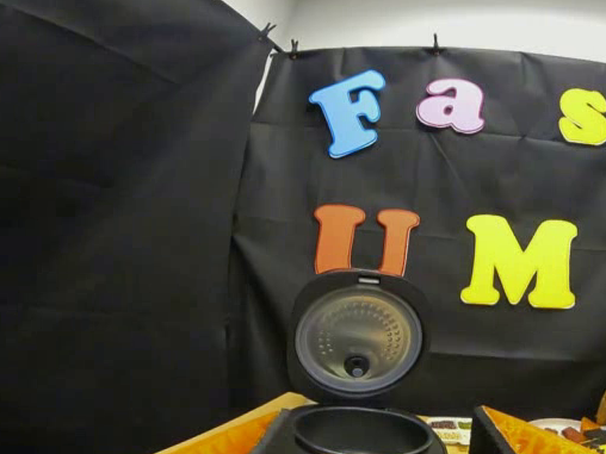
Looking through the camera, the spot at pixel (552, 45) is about 48.0 inches away.
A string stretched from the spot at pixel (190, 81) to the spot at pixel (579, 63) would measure 55.0 inches.
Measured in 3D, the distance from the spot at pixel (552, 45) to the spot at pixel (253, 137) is 53.1 inches.
